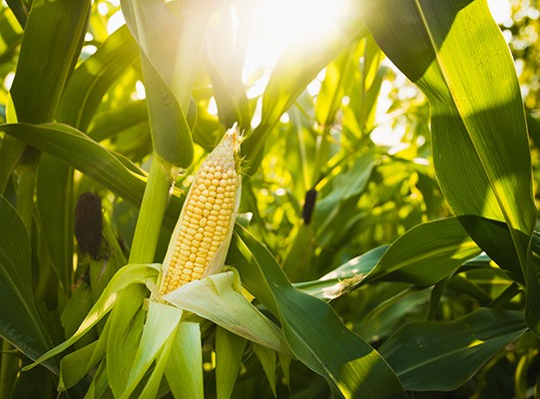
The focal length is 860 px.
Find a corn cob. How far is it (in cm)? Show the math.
Pixel: (206, 217)
Endpoints: (170, 291), (236, 128)
Size in pixels = √((236 - 170)² + (291 - 128)²) = 176 px
Physical size ≈ 17.1 cm
Depth = focal length × physical size / size in pixels = 860 × 17.1 / 176 = 83.6 cm
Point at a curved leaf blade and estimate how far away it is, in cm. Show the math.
Pixel: (449, 348)
Endpoints: (393, 367), (524, 323)
Size in pixels = √((524 - 393)² + (367 - 323)²) = 138 px
Physical size ≈ 16.5 cm
Depth = focal length × physical size / size in pixels = 860 × 16.5 / 138 = 102.8 cm
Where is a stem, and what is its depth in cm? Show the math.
Pixel: (152, 211)
Endpoints: (140, 262), (164, 160)
Size in pixels = √((164 - 140)² + (262 - 160)²) = 105 px
Physical size ≈ 10.3 cm
Depth = focal length × physical size / size in pixels = 860 × 10.3 / 105 = 84.4 cm
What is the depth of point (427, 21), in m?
0.82
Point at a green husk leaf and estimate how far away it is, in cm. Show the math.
Pixel: (102, 305)
Endpoints: (23, 369), (145, 264)
Size in pixels = √((145 - 23)² + (369 - 264)²) = 161 px
Physical size ≈ 15.1 cm
Depth = focal length × physical size / size in pixels = 860 × 15.1 / 161 = 80.7 cm
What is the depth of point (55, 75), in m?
0.96
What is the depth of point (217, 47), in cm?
106.7
